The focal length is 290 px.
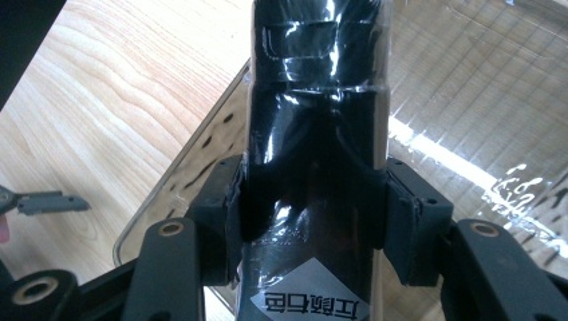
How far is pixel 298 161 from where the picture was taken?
0.261 feet

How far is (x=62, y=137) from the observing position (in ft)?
0.888

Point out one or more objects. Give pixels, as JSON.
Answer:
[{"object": "transparent bin wall", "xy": [194, 166]}]

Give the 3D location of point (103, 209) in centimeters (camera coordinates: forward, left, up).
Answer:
(25.1, 15.5, -4.2)

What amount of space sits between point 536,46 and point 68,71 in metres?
0.365

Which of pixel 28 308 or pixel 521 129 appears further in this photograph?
pixel 521 129

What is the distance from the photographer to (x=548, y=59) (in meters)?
0.163

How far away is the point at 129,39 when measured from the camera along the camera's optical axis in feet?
0.833

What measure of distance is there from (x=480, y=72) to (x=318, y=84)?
148 mm

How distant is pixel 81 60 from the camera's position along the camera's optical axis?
27.0 centimetres

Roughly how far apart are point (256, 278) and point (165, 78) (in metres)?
0.207

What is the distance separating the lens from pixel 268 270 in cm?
8.2

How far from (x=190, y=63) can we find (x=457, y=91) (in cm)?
19.2

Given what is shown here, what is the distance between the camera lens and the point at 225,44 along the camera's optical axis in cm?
22.4

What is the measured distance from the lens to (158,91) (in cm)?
24.0

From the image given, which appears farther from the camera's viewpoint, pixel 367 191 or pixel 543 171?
pixel 543 171

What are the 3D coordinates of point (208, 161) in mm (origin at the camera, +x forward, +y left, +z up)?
(165, 42, 0)

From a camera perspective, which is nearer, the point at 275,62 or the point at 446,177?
the point at 275,62
